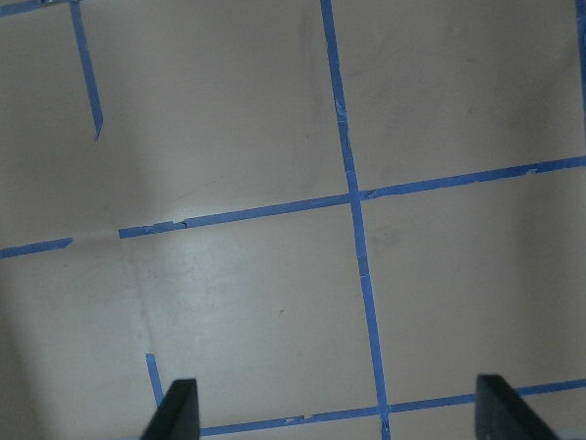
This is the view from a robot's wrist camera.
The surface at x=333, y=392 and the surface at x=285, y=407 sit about 5.7 cm from each other.
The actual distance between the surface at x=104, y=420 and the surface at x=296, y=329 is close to 24.9 cm.
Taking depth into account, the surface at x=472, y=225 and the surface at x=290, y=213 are 18.8 cm apart.
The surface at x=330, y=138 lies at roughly 45.8 cm from the camera.
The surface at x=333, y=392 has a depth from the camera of 50.4 cm.
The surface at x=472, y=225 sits 46.5 cm from the camera.
